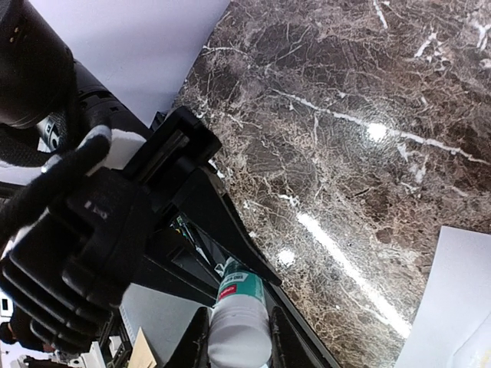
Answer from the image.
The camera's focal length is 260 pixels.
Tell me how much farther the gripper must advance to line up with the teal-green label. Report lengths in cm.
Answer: 2.3 cm
